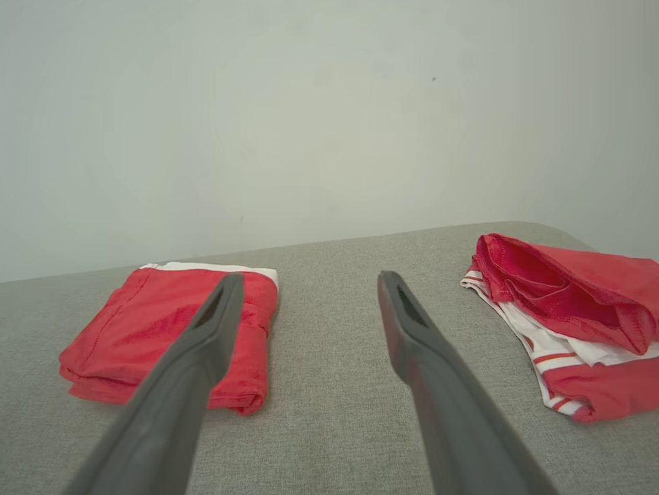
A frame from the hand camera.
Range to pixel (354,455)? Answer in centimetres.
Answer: Roughly 20.9 centimetres
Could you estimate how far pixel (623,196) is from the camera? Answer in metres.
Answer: Roughly 0.679 metres
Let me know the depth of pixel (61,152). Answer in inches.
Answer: Roughly 24.1 inches
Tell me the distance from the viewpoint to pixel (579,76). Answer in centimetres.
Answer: Roughly 58.3 centimetres
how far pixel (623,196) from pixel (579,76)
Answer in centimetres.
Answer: Roughly 27.0 centimetres
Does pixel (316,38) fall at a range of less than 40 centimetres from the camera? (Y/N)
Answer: N
